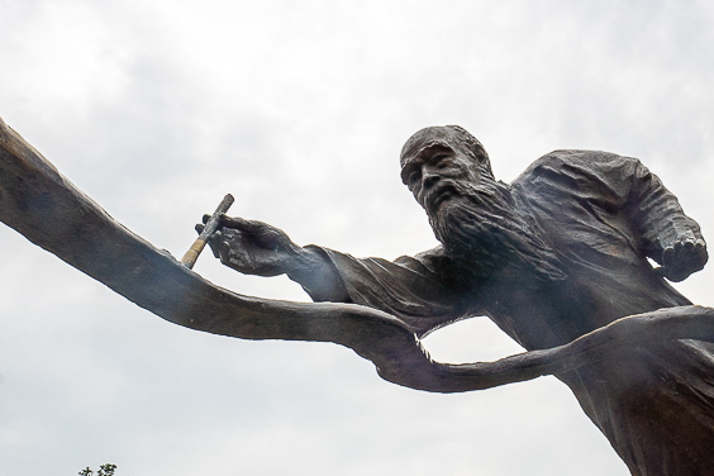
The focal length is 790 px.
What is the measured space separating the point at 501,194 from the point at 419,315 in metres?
0.59

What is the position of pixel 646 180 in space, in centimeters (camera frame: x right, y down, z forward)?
(116, -23, 322)

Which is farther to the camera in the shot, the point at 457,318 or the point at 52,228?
the point at 457,318

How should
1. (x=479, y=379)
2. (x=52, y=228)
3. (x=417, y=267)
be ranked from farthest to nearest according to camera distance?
1. (x=417, y=267)
2. (x=479, y=379)
3. (x=52, y=228)

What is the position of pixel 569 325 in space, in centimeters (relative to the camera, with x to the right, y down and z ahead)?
(78, 32, 297)

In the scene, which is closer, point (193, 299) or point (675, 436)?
point (193, 299)

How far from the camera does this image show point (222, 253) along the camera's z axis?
249cm

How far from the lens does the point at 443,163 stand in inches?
119

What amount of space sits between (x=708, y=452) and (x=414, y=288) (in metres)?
1.10

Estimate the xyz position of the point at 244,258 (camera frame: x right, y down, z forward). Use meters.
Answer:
(-0.36, 0.07, 2.52)

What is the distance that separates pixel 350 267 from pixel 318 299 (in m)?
0.17

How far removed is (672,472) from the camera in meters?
2.74

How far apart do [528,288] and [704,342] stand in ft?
2.05

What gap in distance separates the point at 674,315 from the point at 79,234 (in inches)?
69.2

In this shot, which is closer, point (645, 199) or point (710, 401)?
point (710, 401)

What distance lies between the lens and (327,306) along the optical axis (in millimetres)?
2227

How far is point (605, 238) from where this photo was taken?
3079 millimetres

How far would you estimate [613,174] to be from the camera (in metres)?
3.25

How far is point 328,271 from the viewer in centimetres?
265

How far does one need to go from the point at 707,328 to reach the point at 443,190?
3.26ft

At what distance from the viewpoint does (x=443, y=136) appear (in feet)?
10.2

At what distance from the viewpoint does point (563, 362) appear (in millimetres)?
2442

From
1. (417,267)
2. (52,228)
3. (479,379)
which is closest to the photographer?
(52,228)
